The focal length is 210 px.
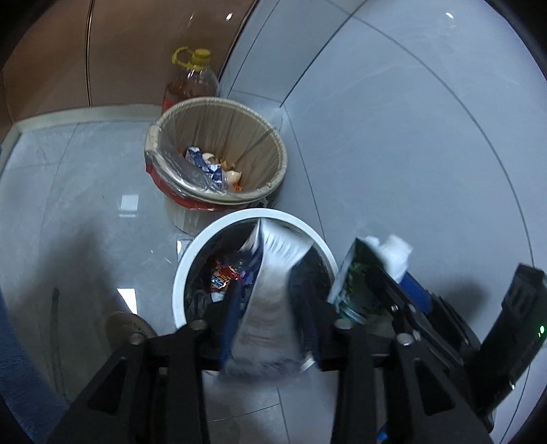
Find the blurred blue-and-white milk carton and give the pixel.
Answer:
[270,290]

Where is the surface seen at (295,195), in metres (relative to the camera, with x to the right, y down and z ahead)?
(0.054, -0.074, 0.448)

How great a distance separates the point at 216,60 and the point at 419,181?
1.978ft

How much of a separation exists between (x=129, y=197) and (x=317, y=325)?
0.626 metres

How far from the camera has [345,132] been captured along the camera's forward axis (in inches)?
12.23

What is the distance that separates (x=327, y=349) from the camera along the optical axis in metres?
0.068

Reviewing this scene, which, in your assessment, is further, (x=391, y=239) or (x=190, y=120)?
(x=190, y=120)

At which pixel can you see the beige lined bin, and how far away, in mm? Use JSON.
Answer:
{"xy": [273, 150], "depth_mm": 448}

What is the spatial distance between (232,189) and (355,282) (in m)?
0.442

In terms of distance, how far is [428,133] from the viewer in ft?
0.592

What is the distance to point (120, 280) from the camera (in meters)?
0.431

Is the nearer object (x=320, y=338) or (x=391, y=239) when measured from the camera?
(x=320, y=338)

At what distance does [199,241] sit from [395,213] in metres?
0.250

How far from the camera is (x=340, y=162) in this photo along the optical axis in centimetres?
32.7

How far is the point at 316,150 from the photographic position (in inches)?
15.01

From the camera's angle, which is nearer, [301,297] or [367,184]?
[301,297]

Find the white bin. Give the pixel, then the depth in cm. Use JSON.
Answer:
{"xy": [191, 269], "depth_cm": 23.4}

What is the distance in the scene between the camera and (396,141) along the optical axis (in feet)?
0.744

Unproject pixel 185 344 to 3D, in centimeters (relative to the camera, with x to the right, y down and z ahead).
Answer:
(-3.2, 4.3, 6.5)

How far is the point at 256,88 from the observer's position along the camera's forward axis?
42.4 centimetres
